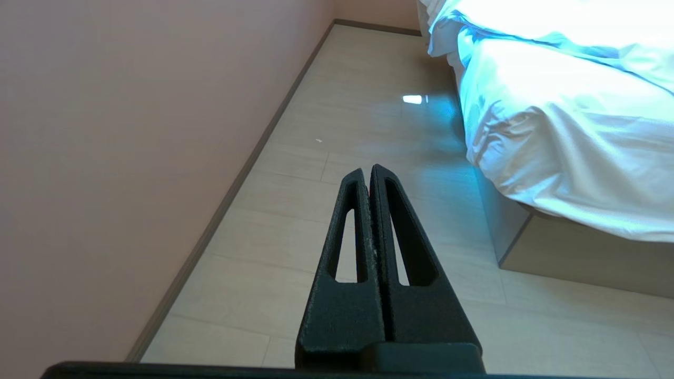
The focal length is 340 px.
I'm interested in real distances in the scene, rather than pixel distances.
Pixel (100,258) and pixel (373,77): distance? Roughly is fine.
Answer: 173 cm
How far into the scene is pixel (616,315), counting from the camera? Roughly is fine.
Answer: 94 cm
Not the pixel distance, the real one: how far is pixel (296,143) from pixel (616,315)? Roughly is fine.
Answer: 119 cm
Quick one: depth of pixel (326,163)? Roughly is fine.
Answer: 134 cm
